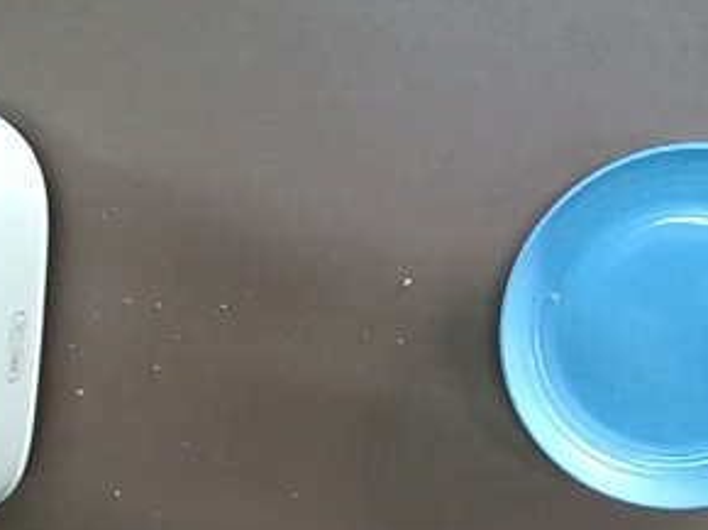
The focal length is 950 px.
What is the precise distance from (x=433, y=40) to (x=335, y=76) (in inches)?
2.13

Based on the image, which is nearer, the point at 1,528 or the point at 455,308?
the point at 455,308

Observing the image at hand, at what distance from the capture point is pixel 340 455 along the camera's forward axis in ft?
1.789

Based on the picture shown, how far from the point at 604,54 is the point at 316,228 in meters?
0.176

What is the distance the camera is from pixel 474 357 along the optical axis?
1.730ft

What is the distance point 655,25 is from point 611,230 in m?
0.105

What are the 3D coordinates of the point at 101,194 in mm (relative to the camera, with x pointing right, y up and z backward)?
(-136, 37, -537)

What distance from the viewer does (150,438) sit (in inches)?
21.91

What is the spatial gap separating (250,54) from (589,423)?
26.9cm

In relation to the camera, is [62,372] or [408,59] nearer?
[408,59]

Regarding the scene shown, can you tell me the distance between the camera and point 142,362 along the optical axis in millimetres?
550

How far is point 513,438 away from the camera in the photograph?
53.2 centimetres

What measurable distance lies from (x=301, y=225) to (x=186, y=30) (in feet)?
0.377

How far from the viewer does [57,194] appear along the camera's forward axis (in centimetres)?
54.0

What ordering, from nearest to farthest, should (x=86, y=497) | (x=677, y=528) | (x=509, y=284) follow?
(x=509, y=284)
(x=677, y=528)
(x=86, y=497)

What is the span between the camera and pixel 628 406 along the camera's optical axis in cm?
51.4

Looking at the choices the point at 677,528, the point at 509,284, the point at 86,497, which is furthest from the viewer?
the point at 86,497

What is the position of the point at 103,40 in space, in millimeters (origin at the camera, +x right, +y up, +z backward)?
(-129, 115, -524)

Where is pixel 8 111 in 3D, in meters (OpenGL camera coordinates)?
(-0.182, 0.080, -0.536)

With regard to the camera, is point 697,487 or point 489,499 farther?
point 489,499

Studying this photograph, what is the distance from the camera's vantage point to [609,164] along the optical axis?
1.567 feet

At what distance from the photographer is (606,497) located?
1.741ft

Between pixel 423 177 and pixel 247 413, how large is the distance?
16.8 cm
